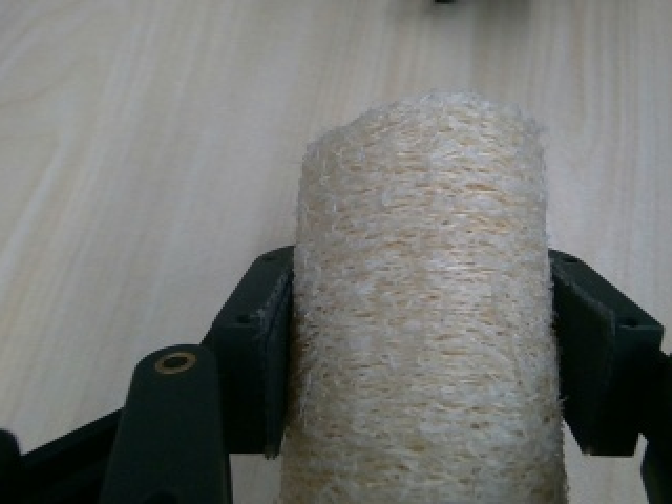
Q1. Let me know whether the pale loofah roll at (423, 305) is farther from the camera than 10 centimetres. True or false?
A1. false

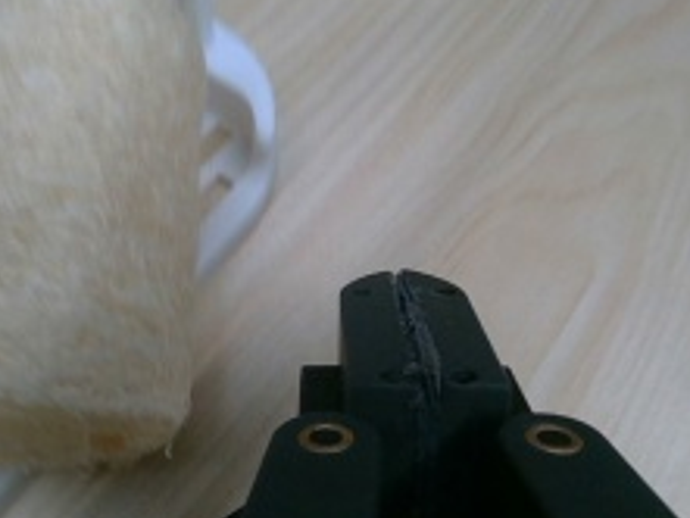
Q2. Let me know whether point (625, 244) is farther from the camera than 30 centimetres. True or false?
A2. false

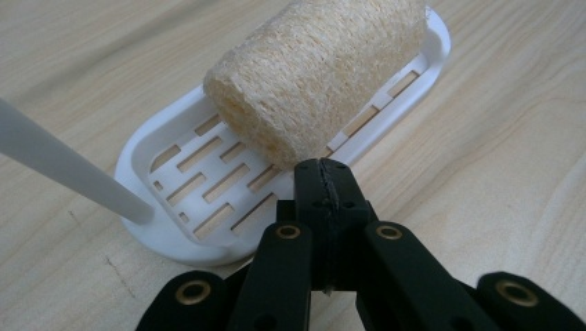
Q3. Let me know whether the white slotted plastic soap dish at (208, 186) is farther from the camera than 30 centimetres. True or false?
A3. false

